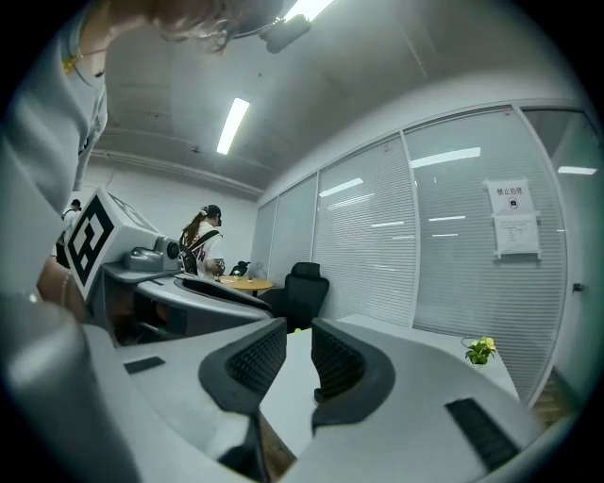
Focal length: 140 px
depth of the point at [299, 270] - 1443 millimetres
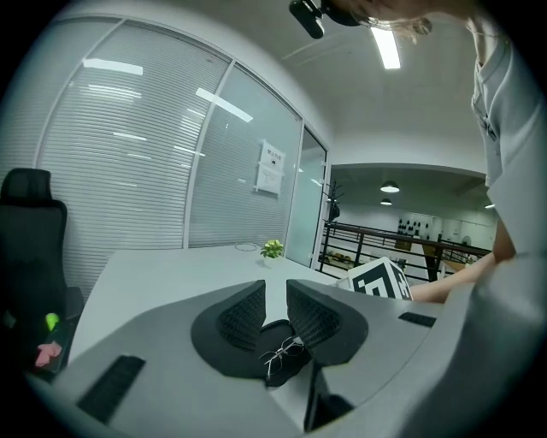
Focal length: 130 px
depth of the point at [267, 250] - 685 millimetres
